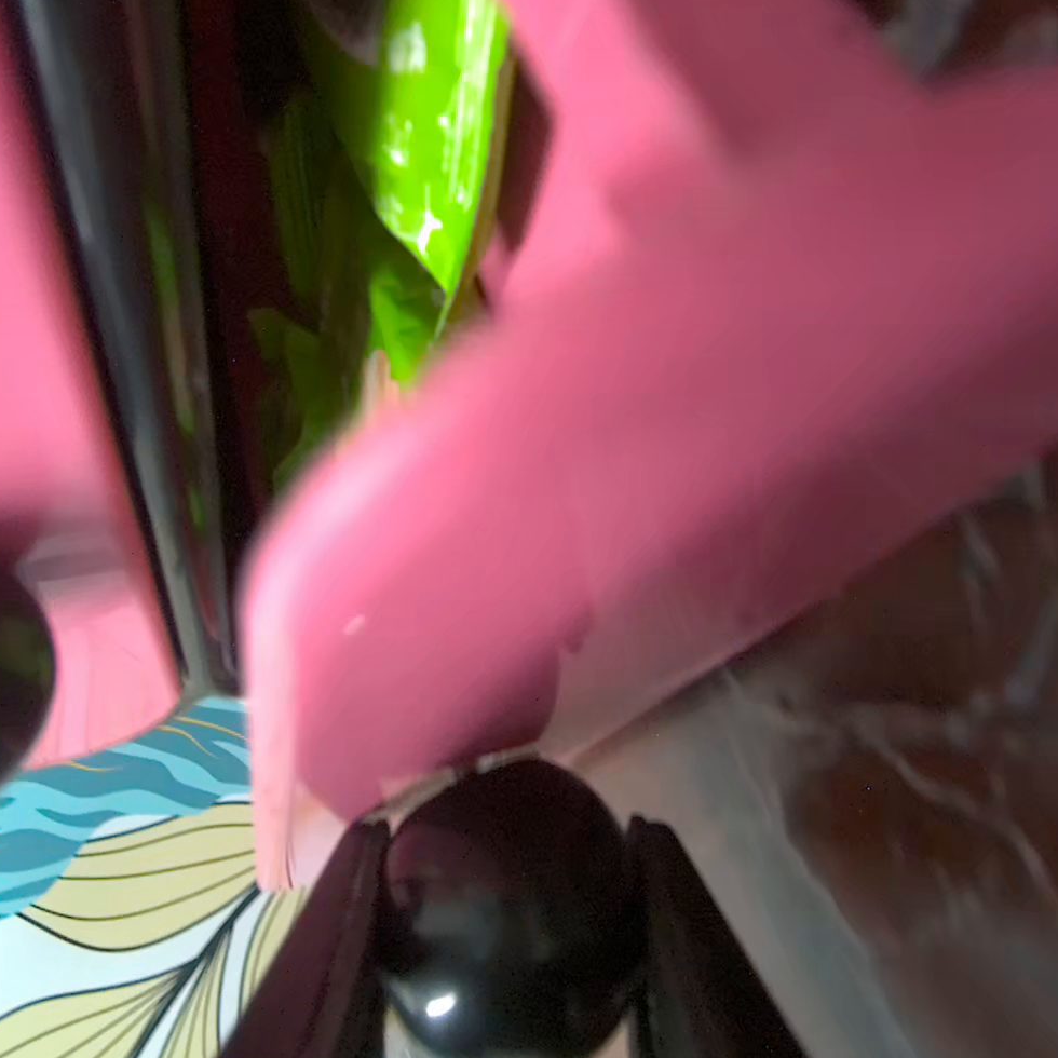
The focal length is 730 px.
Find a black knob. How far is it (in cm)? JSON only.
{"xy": [510, 914], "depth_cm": 7.1}
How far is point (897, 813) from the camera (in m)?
0.07
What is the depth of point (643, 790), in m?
0.12
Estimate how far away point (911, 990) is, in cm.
7.5
